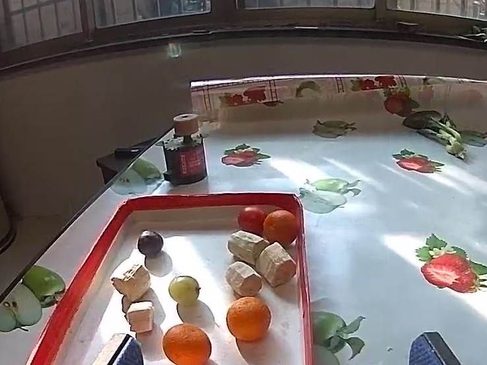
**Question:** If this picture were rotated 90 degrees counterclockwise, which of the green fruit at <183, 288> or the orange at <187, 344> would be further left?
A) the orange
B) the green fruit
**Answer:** B) the green fruit

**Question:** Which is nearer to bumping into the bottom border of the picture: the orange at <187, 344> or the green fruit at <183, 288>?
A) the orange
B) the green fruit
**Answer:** A) the orange

